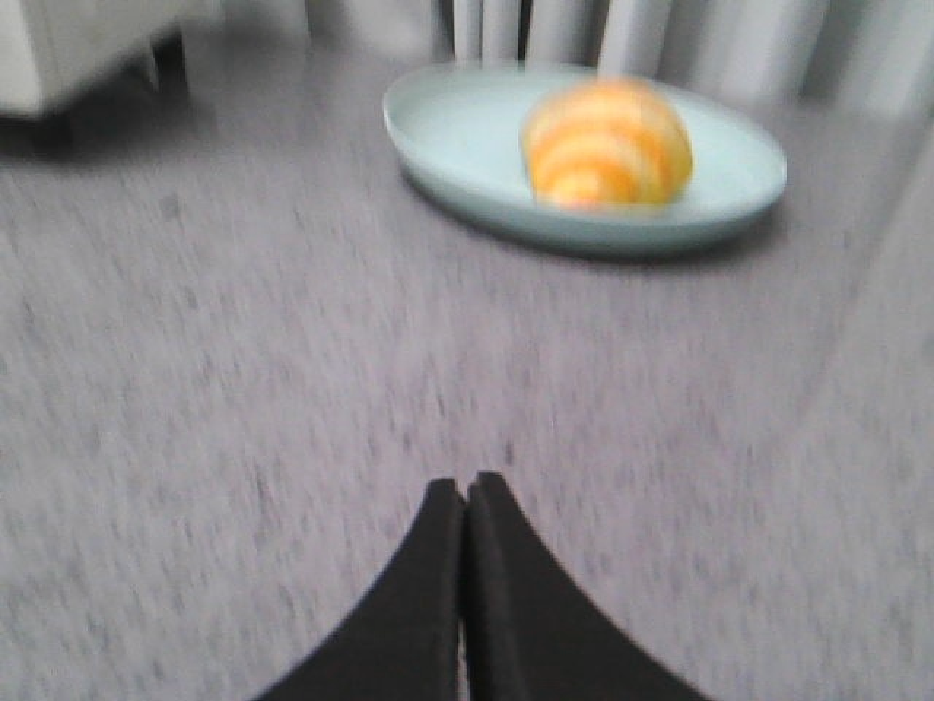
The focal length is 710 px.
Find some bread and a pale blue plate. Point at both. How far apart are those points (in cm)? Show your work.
Bread: at (604, 142), depth ~ 32.3 cm
Pale blue plate: at (456, 117), depth ~ 42.9 cm
Gap in the image plane ~ 8.2 cm
Depth gap = 42.9 - 32.3 = 10.6 cm
Total distance = sqrt(gap in the image plane**2 + depth gap**2) = sqrt(8.2**2 + 10.6**2) = 13.4 cm
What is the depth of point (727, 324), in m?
0.28
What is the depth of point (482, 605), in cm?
8.5
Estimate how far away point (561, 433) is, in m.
0.22
